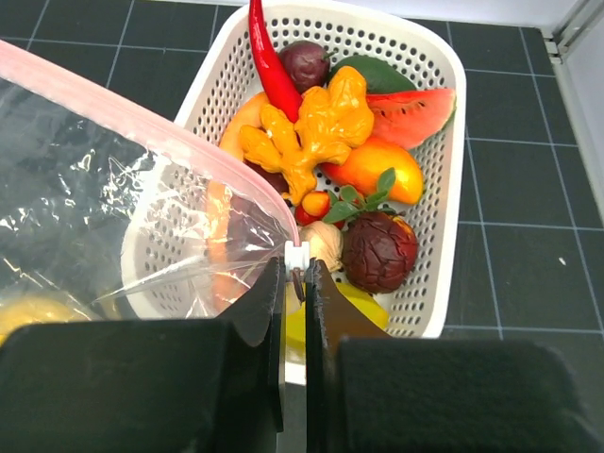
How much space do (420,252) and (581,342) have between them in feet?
0.63

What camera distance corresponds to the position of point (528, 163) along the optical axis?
16.69 inches

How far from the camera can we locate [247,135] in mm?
351

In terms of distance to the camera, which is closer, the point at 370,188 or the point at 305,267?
the point at 305,267

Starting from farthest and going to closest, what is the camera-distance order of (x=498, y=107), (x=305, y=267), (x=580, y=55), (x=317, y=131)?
(x=580, y=55)
(x=498, y=107)
(x=317, y=131)
(x=305, y=267)

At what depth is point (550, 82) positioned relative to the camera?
47.7cm

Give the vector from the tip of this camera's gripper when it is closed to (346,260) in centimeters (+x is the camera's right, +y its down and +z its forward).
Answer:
(4.0, 1.2, 16.6)

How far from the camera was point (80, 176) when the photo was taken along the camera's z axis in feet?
0.68

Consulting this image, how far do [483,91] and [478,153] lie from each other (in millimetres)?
98

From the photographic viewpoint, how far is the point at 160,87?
16.82 inches

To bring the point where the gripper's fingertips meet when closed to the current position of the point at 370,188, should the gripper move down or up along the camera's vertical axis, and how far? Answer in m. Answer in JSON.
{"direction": "up", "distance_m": 0.053}

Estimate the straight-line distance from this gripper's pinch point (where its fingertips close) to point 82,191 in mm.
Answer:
143

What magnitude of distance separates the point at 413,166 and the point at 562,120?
25.9 cm

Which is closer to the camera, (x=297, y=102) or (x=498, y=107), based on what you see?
(x=297, y=102)

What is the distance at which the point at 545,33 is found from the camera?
1.747 ft

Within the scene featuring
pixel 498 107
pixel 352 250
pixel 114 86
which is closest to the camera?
pixel 352 250

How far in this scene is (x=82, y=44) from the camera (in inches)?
17.46

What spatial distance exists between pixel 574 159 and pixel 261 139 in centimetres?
36.8

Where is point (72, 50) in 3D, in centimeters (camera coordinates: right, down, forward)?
(-27.8, -21.1, 43.9)

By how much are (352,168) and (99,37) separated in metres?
0.36

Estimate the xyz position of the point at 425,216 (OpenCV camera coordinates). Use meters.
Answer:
(0.108, -0.008, 0.328)

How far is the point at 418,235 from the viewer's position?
32.9cm

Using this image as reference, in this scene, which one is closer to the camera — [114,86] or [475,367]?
[475,367]

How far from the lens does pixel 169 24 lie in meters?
0.47

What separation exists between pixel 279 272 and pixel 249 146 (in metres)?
0.25

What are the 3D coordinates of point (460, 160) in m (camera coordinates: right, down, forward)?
(0.133, -0.055, 0.312)

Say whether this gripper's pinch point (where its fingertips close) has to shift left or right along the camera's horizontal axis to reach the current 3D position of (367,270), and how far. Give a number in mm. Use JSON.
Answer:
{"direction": "right", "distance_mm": 55}
